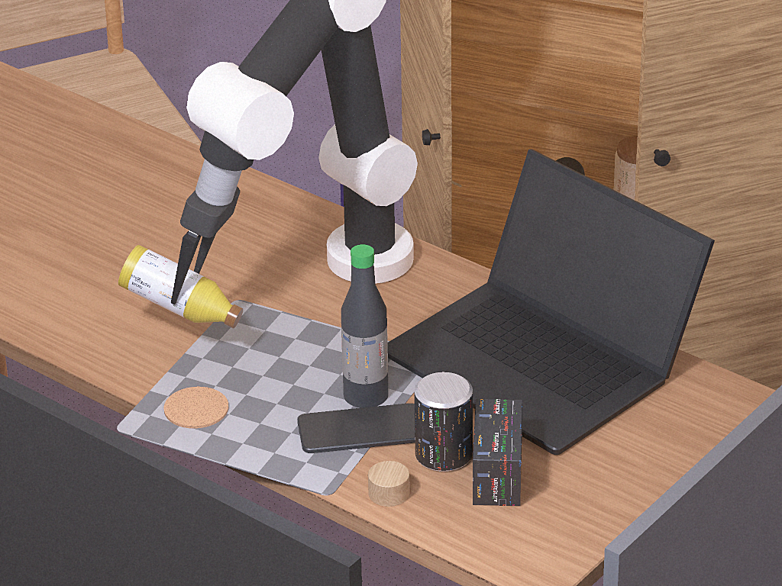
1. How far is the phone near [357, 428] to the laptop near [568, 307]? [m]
0.4 m.
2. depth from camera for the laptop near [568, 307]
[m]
3.6 m.
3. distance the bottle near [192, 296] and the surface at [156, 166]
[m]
0.5 m.
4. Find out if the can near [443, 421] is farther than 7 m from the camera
No.
